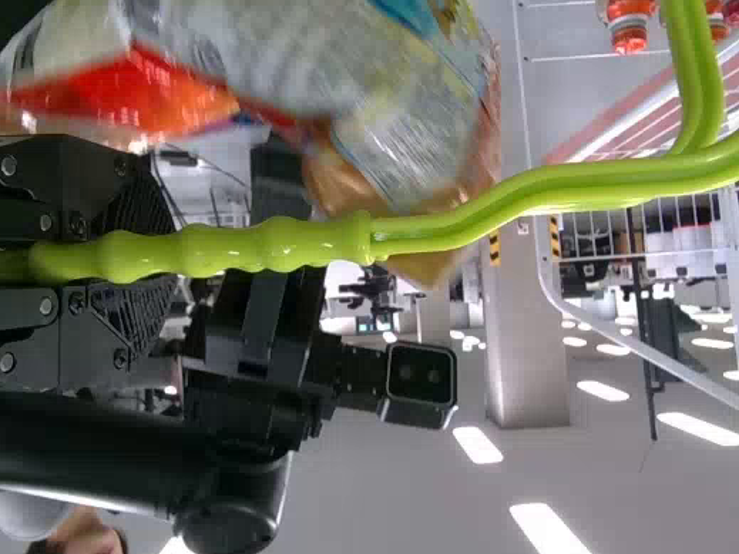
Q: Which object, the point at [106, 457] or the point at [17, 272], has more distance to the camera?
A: The point at [106, 457] is deeper.
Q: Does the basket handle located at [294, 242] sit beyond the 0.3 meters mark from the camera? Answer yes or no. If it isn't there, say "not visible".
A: No.
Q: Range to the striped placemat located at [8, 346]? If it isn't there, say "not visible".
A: not visible
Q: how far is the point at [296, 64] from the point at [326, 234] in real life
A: Approximately 0.054 meters.
